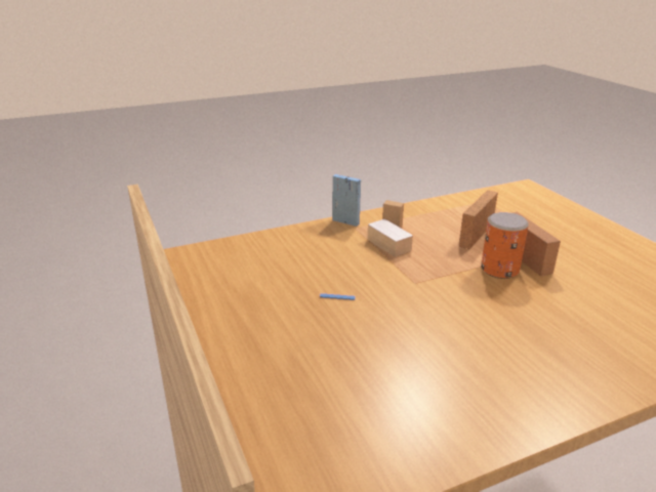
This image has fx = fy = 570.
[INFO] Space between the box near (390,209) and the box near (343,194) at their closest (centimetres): 5.7
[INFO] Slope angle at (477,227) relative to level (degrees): 89
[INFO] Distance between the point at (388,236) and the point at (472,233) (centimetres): 17.2
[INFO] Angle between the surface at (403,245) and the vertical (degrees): 1
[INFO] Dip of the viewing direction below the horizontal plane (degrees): 29
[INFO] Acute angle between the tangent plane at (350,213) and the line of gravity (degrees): 0
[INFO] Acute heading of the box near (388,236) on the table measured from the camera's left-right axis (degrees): 56
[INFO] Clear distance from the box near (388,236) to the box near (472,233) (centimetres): 10.3
